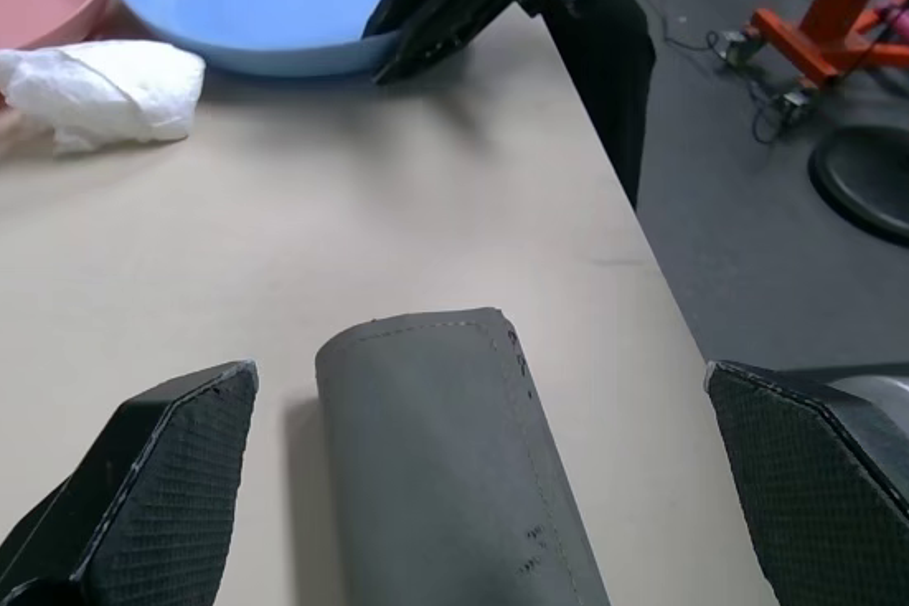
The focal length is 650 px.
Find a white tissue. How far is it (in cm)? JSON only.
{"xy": [101, 93], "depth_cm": 25.2}
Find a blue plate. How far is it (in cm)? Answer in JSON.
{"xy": [266, 2], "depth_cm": 34.4}
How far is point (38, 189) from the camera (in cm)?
25.6
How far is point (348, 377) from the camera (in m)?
0.169
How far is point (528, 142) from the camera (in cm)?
28.4
